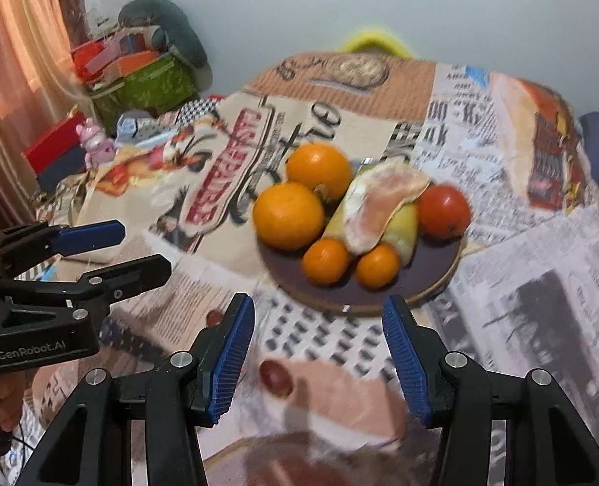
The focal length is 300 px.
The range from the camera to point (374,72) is 505 millimetres.
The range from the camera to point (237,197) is 344 millimetres.
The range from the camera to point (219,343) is 86 millimetres.
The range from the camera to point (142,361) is 223 millimetres.
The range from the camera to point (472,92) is 416 millimetres.
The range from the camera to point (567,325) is 179 millimetres.
